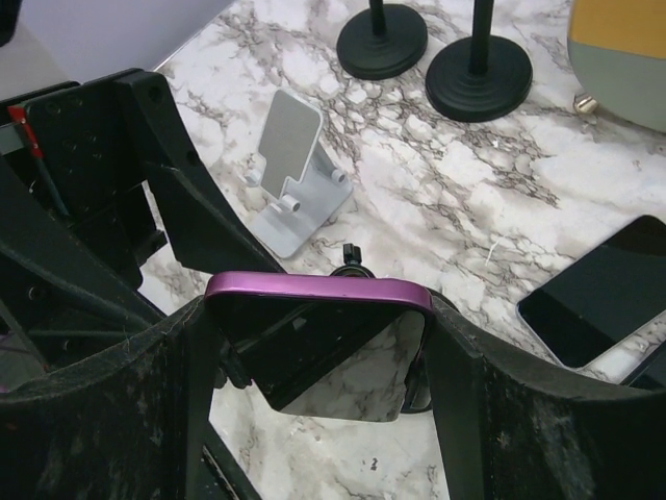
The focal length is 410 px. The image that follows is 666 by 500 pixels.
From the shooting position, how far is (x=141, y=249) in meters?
0.22

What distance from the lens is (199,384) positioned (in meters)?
0.12

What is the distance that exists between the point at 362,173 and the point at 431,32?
0.686 feet

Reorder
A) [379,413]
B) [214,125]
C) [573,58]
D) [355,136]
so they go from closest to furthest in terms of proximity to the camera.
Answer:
[379,413], [573,58], [355,136], [214,125]

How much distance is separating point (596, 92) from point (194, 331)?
16.02 inches

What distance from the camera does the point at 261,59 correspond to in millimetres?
552

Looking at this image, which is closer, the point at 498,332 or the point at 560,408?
the point at 560,408

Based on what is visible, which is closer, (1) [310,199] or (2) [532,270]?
(2) [532,270]

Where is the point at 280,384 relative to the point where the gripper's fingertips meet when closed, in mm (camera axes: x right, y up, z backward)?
(-16, -31, -8)

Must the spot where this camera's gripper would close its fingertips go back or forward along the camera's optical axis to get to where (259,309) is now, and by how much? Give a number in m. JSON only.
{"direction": "back", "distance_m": 0.026}

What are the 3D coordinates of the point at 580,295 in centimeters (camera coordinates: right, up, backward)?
(20.5, -3.6, -34.0)

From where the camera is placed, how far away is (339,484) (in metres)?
0.34

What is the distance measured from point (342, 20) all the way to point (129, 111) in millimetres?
450

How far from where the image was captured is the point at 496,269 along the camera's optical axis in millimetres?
373

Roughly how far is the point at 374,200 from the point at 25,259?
334 millimetres

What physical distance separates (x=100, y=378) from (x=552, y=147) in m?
0.44

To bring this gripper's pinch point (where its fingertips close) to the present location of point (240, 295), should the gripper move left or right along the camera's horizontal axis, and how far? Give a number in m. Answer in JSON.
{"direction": "left", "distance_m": 0.022}

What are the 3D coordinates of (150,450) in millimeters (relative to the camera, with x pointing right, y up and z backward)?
(-41, -44, -89)

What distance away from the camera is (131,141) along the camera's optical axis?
0.19 meters

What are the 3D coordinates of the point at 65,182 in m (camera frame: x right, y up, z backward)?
(-0.111, 0.029, -0.166)

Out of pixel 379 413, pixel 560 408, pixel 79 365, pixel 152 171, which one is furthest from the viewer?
pixel 152 171

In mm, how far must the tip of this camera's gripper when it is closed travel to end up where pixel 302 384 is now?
33

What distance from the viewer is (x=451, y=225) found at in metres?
0.40

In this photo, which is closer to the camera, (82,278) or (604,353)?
(82,278)

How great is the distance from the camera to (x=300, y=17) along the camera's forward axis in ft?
1.85

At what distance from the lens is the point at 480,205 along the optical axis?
1.311 ft

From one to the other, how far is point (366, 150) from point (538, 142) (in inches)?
6.95
